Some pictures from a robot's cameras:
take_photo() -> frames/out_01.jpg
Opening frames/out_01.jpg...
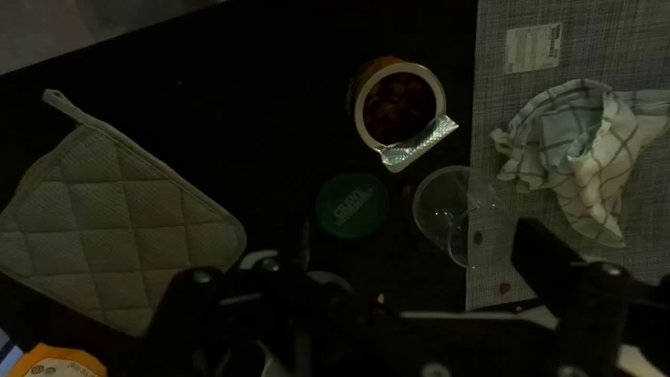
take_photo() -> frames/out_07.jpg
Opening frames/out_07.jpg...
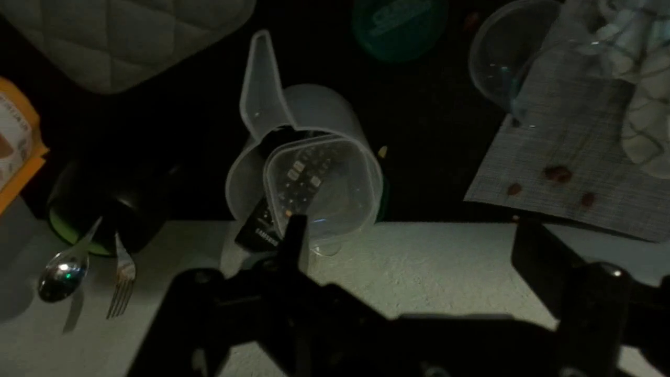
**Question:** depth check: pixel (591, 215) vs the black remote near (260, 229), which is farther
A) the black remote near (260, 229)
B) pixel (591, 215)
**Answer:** B) pixel (591, 215)

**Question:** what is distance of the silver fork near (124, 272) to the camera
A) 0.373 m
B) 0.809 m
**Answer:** A) 0.373 m

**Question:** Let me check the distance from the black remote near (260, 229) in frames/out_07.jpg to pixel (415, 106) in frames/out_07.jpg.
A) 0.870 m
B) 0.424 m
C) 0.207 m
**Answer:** C) 0.207 m

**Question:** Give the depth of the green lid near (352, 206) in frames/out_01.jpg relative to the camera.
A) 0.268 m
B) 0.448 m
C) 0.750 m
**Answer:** B) 0.448 m

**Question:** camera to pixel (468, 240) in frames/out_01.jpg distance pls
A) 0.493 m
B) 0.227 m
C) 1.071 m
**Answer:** A) 0.493 m

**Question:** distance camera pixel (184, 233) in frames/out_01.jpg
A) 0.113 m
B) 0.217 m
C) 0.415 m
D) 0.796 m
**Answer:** C) 0.415 m

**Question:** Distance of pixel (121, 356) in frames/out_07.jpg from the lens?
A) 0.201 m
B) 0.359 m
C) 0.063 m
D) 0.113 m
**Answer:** B) 0.359 m

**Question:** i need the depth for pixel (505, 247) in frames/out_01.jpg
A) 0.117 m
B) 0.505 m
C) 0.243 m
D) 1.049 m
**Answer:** B) 0.505 m

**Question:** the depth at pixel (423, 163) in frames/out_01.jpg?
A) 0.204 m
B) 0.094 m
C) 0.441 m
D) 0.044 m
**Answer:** C) 0.441 m

